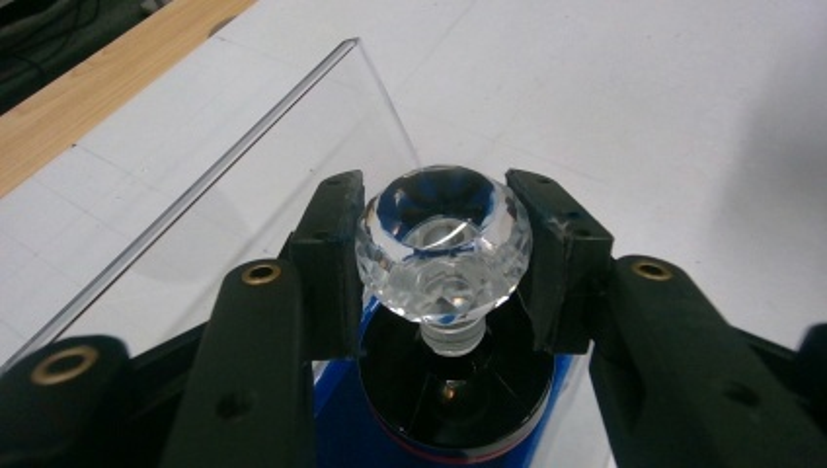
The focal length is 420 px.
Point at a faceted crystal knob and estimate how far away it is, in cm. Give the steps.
Position in the image: (443, 233)
Edges: (372, 201), (507, 293)
Size in the image = sqrt((507 - 372)^2 + (293 - 201)^2) = 163 px
True size: about 3.7 cm
Distance = focal length * true size / size in the image = 420 * 3.7 / 163 = 9.5 cm
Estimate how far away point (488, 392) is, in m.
0.108
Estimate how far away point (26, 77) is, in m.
1.356
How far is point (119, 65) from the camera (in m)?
0.320
